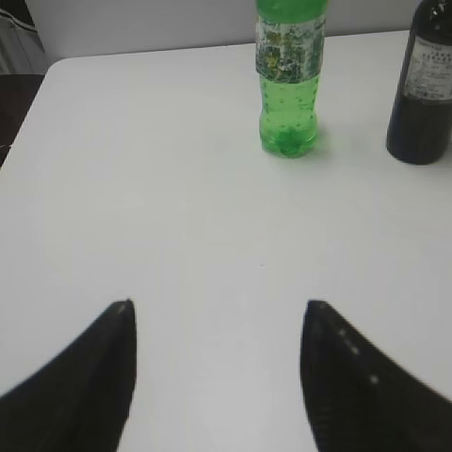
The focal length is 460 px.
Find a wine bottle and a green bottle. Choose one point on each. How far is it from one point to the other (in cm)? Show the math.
Wine bottle: pixel (449, 28), depth ≈ 33.8 cm
Green bottle: pixel (291, 27), depth ≈ 35.4 cm
Gap in the image plane ≈ 11.2 cm
Depth gap = 35.4 - 33.8 = 1.6 cm
Total distance = √(gap in the image plane² + depth gap²) = √(11.2² + 1.6²) = 11.3 cm
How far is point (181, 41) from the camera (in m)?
0.596
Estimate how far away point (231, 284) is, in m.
0.359
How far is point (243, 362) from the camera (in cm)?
31.8
